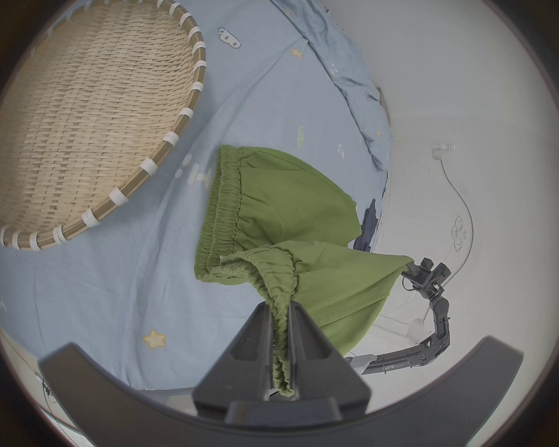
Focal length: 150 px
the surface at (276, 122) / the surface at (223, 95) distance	10.6 cm
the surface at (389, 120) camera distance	112.0 cm
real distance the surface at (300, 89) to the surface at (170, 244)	39.7 cm
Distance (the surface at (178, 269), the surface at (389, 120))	190.5 cm
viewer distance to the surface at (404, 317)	64.1 cm
